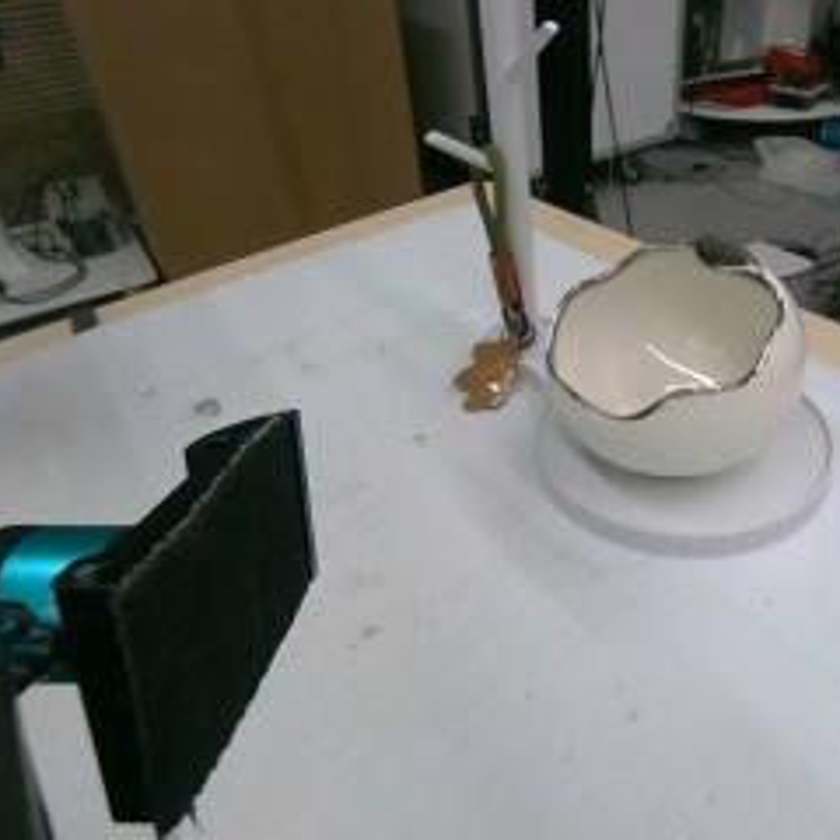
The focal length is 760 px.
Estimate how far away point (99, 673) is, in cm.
6.1
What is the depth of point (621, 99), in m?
2.463
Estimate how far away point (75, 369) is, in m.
0.561
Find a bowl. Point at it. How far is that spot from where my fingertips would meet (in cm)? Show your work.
Where the fingertips would meet: pixel (598, 463), depth ≈ 11.2 cm
Bowl: pixel (677, 358), depth ≈ 42.9 cm
Forward = object depth − fingertip depth = 42.9 − 11.2 = 31.7 cm
Right of the fingertips ≈ 6.9 cm
Down from the fingertips ≈ -4.0 cm
Total distance = √(forward² + right² + down²) = √(31.7² + 6.9² + (-4.0)²) = 32.7 cm
